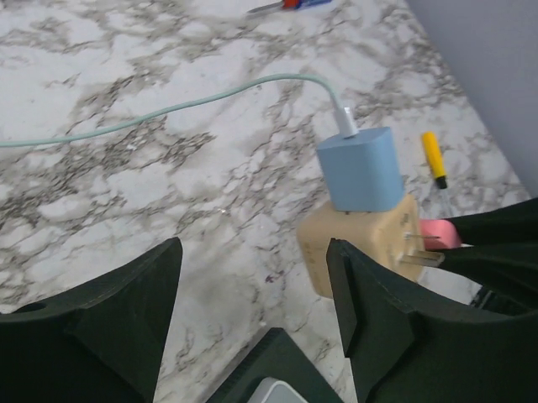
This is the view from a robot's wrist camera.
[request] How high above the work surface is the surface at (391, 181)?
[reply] About 20.3 centimeters.
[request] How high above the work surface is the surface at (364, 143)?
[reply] About 20.8 centimeters.
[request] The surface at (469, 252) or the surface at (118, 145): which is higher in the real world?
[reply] The surface at (469, 252).
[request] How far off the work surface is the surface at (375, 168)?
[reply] About 20.4 centimeters.
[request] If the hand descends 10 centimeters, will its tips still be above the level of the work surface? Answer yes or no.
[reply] Yes.
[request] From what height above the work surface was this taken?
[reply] About 32.4 centimeters.
